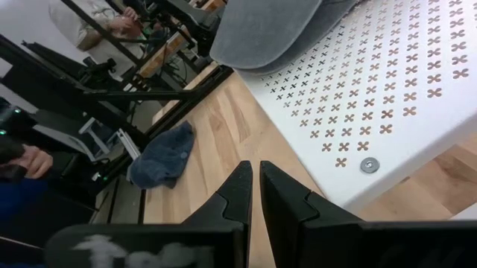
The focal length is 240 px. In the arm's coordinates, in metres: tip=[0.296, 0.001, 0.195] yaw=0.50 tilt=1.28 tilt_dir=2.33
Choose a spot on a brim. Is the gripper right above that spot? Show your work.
Brim: at (265, 41)
Where the gripper would land: (311, 213)
Offset right in the picture ≈ 0.009 m, after correcting for the viewing angle (in raw pixels, the point is left of the landing spot)
Offset up in the picture ≈ 0.166 m
Picture right, in the arm's axes = (cos(yaw), sin(yaw)) = (cos(0.50), sin(0.50)) = (0.878, 0.479)
Picture up, in the arm's axes = (-sin(yaw), cos(yaw)) = (-0.479, 0.878)
Move = offset right * picture right + offset up * picture up = 0.009 * (0.878, 0.479) + 0.166 * (-0.479, 0.878) = (-0.072, 0.150) m
New position = tip + move = (0.296, 0.001) + (-0.072, 0.150) = (0.224, 0.151) m
Length of the move = sqrt((-0.072)^2 + 0.150^2) = 0.166 m
Lined up (within 0.02 m)? 0.166 >= 0.02, so no
